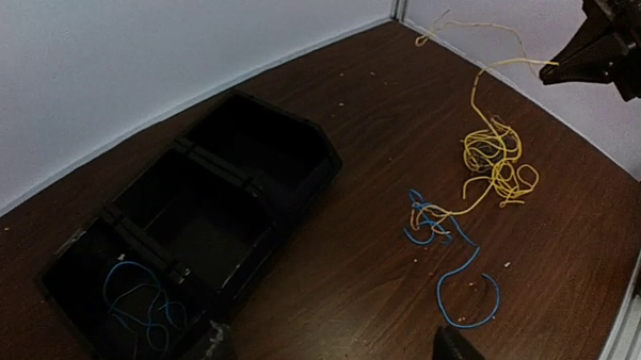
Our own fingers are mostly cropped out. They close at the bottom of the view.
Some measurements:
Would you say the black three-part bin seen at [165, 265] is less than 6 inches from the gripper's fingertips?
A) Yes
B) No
B
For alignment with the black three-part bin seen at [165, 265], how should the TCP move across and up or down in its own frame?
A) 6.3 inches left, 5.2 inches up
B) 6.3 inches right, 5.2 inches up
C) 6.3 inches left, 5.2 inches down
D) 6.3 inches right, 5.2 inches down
C
